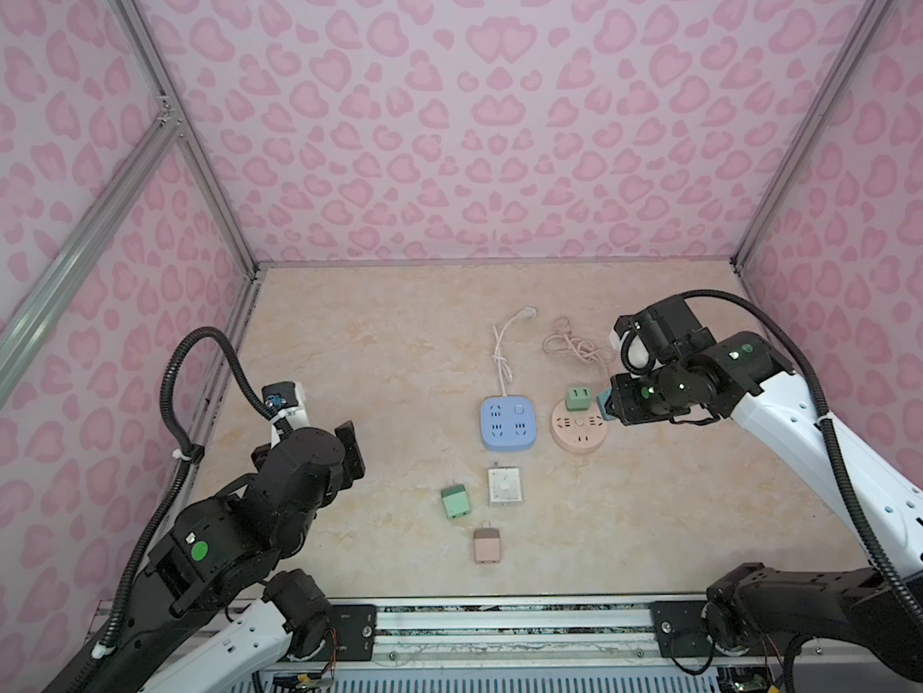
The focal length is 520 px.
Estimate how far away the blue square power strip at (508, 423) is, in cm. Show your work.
Edge pixels: (508, 395), (508, 451)
Real size ≈ 10.2 cm
Size in the image = 451 - 395 = 56 px
Distance from the camera = focal length · real size / size in the image = 520 · 10.2 / 56 = 94.7 cm
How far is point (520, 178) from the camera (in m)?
1.094
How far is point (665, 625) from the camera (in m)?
0.748
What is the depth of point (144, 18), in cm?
84.1
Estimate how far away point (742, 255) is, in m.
1.238
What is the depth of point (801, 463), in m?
0.466
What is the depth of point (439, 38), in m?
0.885
